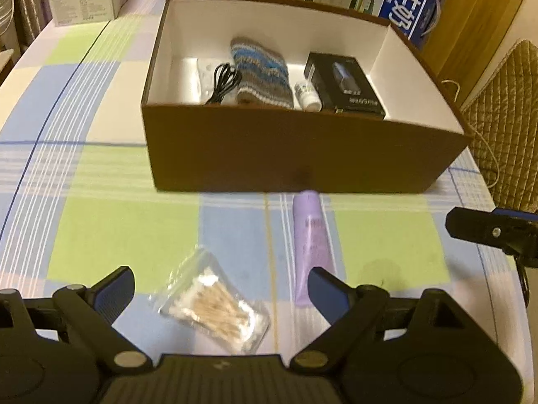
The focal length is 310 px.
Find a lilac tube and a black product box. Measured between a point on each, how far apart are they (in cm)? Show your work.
Lilac tube: pixel (308, 239), depth ≈ 27.8 cm
Black product box: pixel (346, 83), depth ≈ 37.3 cm
Gap in the image plane ≈ 21.0 cm
Depth gap = 37.3 − 27.8 = 9.5 cm
Distance = √(gap in the image plane² + depth gap²) = √(21.0² + 9.5²) = 23.0 cm
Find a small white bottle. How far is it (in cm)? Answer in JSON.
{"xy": [307, 94], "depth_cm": 38.3}
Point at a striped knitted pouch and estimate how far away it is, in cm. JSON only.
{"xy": [261, 71], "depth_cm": 37.8}
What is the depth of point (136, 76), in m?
0.415
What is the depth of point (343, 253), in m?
0.297
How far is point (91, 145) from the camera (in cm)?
34.4
